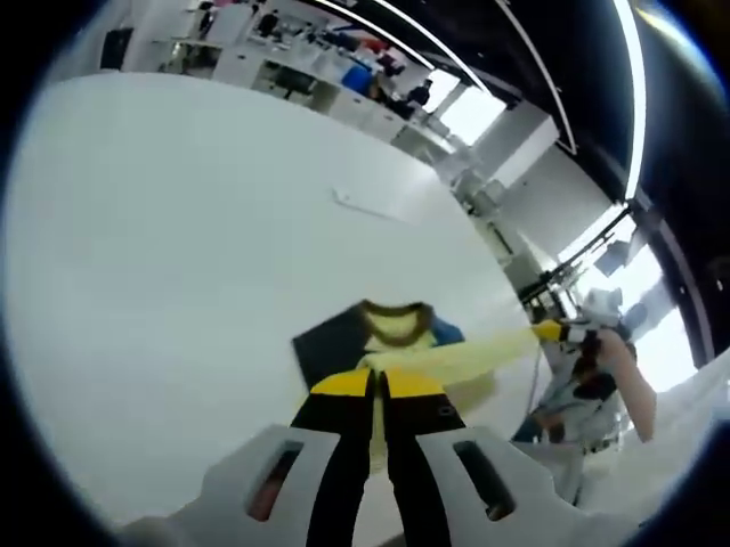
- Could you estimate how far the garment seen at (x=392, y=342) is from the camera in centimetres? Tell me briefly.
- Somewhere near 33.6 cm.
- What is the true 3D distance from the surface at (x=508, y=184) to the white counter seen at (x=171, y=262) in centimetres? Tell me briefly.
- ~502.1 cm
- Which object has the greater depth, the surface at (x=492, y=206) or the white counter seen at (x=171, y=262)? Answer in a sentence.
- That would be the surface at (x=492, y=206).
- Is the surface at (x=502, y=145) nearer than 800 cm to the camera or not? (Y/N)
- Y.
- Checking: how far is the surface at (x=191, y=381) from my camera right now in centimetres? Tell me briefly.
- Roughly 16.1 cm.
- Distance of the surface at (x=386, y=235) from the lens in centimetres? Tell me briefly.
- About 51.5 cm.
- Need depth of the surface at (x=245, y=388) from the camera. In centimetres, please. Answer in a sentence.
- Its depth is about 19.3 cm.
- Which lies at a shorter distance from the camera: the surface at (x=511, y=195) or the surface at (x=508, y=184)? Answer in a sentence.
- That would be the surface at (x=508, y=184).
